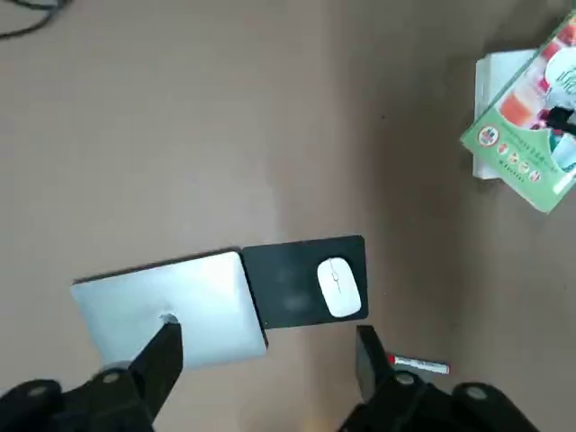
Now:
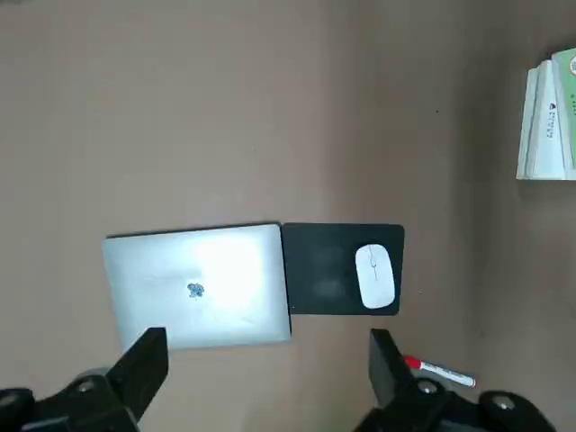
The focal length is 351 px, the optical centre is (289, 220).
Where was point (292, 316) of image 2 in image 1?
[265, 331]
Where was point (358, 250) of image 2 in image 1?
[320, 265]
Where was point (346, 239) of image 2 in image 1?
[307, 256]
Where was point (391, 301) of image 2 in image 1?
[359, 308]
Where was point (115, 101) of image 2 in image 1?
[51, 150]
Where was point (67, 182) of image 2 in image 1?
[23, 235]
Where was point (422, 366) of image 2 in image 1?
[396, 361]
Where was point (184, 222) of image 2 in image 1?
[146, 259]
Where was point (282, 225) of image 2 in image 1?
[241, 250]
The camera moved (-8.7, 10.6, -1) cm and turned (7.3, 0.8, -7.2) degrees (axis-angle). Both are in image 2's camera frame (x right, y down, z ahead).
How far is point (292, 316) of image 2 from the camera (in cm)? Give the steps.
Match in image 1: (265, 331)
Lens distortion: small
Corrected for the turn = (265, 331) rotated by (-7.3, -0.8, 7.2) degrees = (241, 378)
Disparity in y = 378 − 316 = 62 px
Pixels from centre = 378 − 220 = 158 px
Depth = (focal length × move down − pixels from centre × move ahead) / disparity = (351 × 10.6 − 158 × (-1)) / 62 = (3720.6 − (-158)) / 62 = 3878.6 / 62 = 62.6 cm
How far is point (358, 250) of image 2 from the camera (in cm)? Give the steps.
Match in image 1: (320, 265)
Lens distortion: small
Corrected for the turn = (320, 265) rotated by (-7.3, -0.8, 7.2) degrees = (307, 315)
Disparity in y = 315 − 250 = 65 px
Pixels from centre = 315 − 220 = 95 px
Depth = (focal length × move down − pixels from centre × move ahead) / disparity = (351 × 10.6 − 95 × (-1)) / 65 = (3720.6 − (-95)) / 65 = 3815.6 / 65 = 58.7 cm
